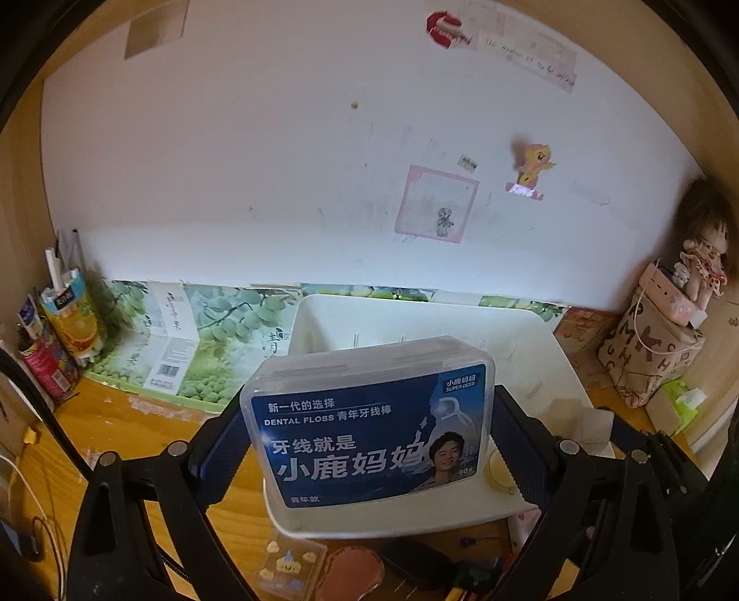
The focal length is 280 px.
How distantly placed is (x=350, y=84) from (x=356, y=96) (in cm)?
1.3

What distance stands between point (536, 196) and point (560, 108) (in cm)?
10.9

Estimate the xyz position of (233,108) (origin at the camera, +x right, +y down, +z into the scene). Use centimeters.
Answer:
(-12.4, -18.3, 18.8)

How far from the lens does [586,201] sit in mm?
253

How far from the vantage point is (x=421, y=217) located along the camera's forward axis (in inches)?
10.64

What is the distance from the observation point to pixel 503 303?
34.0 cm

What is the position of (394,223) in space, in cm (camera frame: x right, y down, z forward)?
(2.4, -8.5, 27.3)

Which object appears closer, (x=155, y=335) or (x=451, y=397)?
(x=451, y=397)

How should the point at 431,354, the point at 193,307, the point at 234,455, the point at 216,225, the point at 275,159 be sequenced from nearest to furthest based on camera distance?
the point at 234,455 → the point at 431,354 → the point at 275,159 → the point at 216,225 → the point at 193,307

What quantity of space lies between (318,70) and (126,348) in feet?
1.436

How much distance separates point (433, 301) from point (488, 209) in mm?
126

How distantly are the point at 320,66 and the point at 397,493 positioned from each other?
29.5cm

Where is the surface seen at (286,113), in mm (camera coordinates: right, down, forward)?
(-74, -173, 199)

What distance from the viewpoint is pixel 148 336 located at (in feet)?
1.101

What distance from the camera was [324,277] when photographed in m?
0.306

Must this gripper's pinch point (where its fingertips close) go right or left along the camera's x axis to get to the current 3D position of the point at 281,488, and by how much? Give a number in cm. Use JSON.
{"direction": "left", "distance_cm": 3.3}

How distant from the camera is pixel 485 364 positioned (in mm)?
90

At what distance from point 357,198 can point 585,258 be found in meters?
0.312

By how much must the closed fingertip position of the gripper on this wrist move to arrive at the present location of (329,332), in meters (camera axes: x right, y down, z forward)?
(-0.051, -0.007, 0.218)

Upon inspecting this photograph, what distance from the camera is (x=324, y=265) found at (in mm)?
298

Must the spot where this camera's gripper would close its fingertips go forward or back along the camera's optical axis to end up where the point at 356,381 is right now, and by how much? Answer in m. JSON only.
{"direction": "back", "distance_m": 0.046}

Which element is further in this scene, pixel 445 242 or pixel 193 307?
pixel 193 307

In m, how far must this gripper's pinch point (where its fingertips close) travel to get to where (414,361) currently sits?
0.045

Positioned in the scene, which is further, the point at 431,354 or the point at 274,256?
the point at 274,256

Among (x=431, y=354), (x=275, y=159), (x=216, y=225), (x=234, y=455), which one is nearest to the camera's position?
(x=234, y=455)

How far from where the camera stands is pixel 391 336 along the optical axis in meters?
0.357

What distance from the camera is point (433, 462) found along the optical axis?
0.304ft
